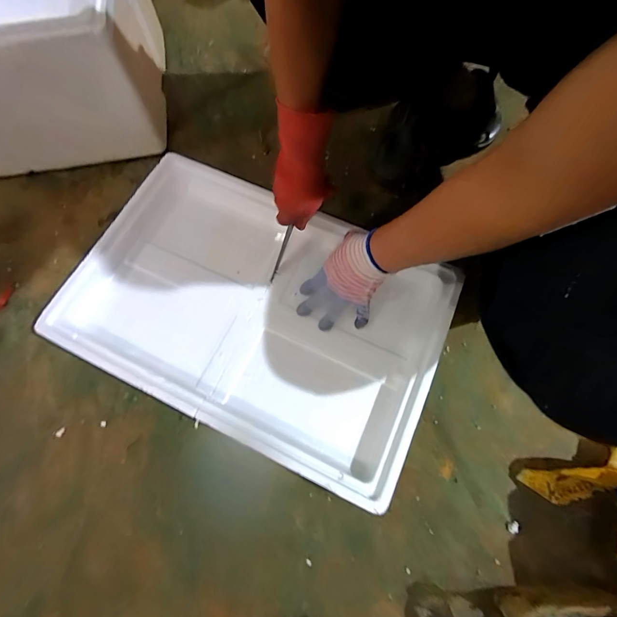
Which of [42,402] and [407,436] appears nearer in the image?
[407,436]

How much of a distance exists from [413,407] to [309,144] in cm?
35.1

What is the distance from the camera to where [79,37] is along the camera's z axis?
0.418m

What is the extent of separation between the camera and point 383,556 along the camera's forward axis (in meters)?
0.446

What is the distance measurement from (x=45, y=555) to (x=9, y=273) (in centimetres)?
43.2

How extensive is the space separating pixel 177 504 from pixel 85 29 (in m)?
0.639

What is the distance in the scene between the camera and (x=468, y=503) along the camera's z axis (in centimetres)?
47.0

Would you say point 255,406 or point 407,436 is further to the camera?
point 255,406

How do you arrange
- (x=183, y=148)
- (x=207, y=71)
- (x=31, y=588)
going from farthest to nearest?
(x=207, y=71)
(x=183, y=148)
(x=31, y=588)

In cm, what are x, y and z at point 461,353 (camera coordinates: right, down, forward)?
(23.6, 6.9, 52.8)

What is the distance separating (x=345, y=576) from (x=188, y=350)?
14.31 inches

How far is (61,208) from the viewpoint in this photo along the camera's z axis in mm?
591

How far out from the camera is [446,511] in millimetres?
465

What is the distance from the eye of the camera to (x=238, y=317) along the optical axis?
521mm

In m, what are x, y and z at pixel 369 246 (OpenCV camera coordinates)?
(0.073, -0.076, 0.407)

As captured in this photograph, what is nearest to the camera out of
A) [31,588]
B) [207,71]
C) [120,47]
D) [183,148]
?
[31,588]

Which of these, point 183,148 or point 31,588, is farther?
point 183,148

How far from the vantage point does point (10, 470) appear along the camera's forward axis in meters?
0.464

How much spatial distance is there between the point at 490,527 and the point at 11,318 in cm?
77.6

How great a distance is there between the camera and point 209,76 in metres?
0.705

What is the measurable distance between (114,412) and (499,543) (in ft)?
1.828

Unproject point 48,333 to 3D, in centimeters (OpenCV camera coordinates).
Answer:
(-36.8, 3.5, 46.5)

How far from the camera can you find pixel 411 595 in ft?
1.431
